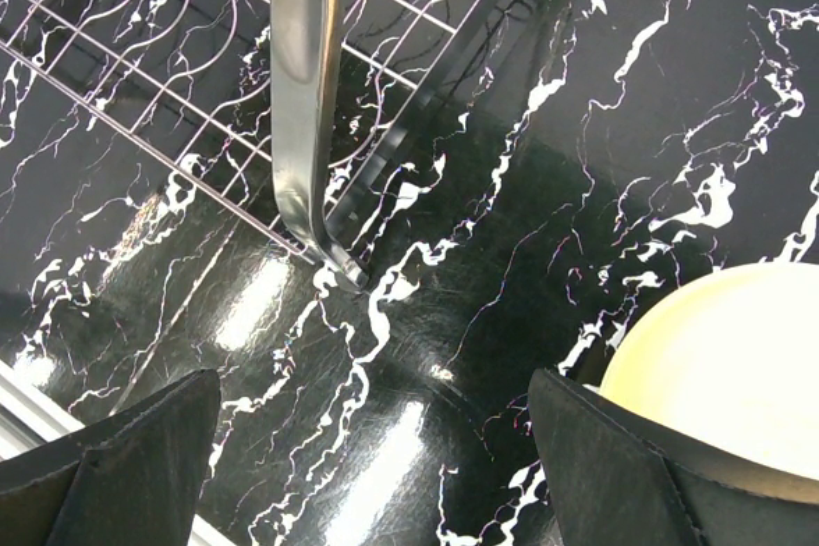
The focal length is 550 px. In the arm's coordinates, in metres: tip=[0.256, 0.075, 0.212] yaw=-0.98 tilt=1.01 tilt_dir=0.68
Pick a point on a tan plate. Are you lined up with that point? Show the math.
Tan plate: at (736, 376)
Going straight down, the gripper lands at: (419, 384)
Offset right in the image ~ 0.183 m
Offset up in the image ~ 0.004 m
Image right, in the arm's axes = (cos(yaw), sin(yaw)) = (cos(-0.98), sin(-0.98)) = (0.557, -0.830)
Image up, in the arm's axes = (-sin(yaw), cos(yaw)) = (0.830, 0.557)
Move = offset right * image right + offset up * image up = 0.183 * (0.557, -0.830) + 0.004 * (0.830, 0.557) = (0.105, -0.150) m
Goal = tip + move = (0.256, 0.075) + (0.105, -0.150) = (0.361, -0.075) m
Distance to move = sqrt(0.105**2 + (-0.150)**2) = 0.183 m
Lined up (within 0.02 m)? 0.183 >= 0.02, so no
